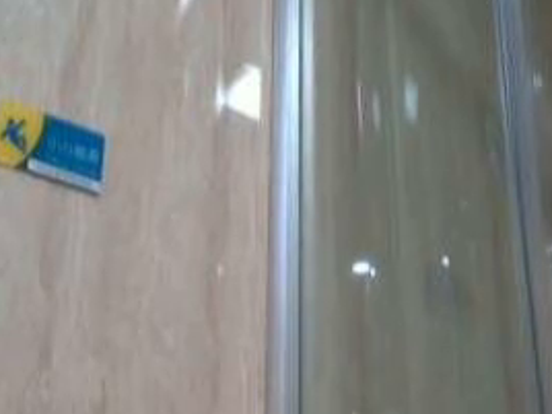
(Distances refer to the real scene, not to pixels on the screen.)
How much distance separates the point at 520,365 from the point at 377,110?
35.6 centimetres

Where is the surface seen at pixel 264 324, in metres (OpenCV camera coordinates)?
(-0.011, 0.113, 0.859)

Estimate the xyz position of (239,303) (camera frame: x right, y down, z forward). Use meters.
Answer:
(-0.042, 0.092, 0.849)

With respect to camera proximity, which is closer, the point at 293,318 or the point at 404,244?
the point at 404,244

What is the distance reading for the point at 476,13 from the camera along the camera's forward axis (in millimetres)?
704

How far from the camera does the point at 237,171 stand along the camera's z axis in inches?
35.60

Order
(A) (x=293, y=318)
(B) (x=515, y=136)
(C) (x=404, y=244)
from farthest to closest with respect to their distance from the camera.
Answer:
(A) (x=293, y=318), (C) (x=404, y=244), (B) (x=515, y=136)

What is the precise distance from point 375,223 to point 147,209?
0.908ft

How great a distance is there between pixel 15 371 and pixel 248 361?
26.7 cm

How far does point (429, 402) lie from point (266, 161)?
1.254 feet

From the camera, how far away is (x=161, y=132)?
0.865 m

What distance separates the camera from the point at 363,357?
0.753 meters

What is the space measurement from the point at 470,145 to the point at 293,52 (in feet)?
1.208

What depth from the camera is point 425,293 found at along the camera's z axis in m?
0.687

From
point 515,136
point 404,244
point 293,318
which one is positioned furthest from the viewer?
point 293,318

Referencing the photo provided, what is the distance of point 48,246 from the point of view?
0.757m

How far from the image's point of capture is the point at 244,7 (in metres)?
0.984

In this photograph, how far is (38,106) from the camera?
2.620 ft

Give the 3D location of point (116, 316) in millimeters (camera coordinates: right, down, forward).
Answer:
(-177, 93, 769)

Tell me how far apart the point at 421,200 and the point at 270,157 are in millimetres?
274

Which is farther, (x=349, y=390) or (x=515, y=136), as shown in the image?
(x=349, y=390)

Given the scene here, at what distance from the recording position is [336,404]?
2.545 feet
